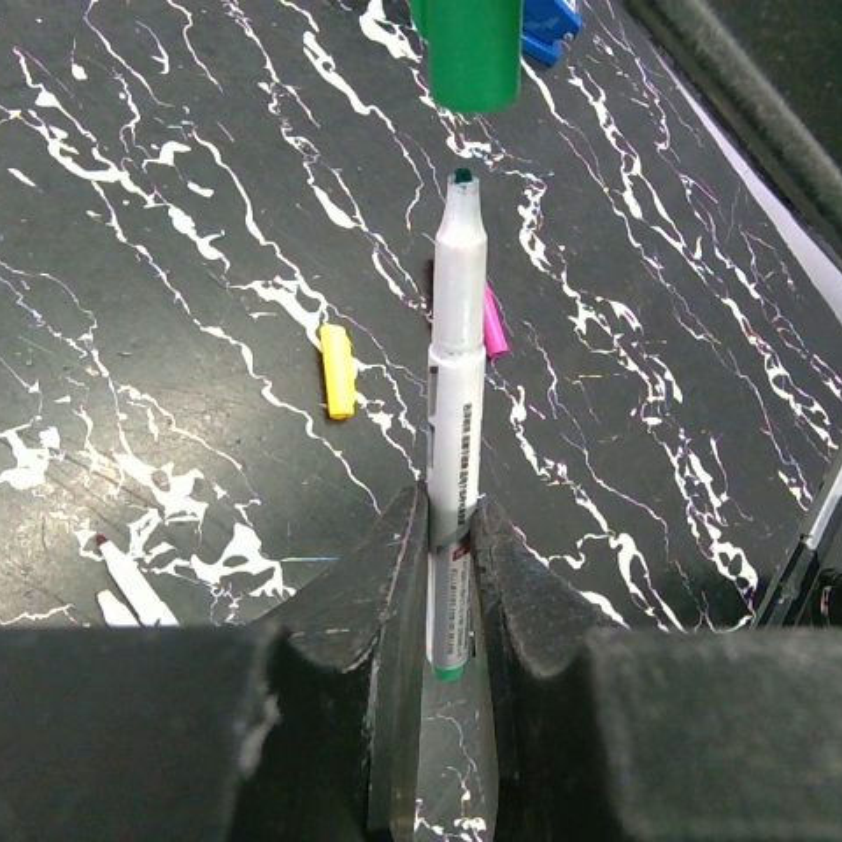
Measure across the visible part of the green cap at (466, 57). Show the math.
Real span ≈ 1.0 cm
Opposite edges: (430, 57), (520, 57)
Span in the image = 520 − 430 = 90 px
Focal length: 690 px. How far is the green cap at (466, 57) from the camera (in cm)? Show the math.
Distance from the camera = focal length × real span ÷ span in the image = 690 × 1.0 ÷ 90 = 7.7 cm
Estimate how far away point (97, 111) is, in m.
0.293
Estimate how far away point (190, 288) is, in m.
0.294
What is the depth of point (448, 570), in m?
0.142
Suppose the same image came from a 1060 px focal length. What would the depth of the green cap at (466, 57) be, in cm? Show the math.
Distance from the camera = focal length × real span ÷ span in the image = 1060 × 1.0 ÷ 90 = 11.8 cm
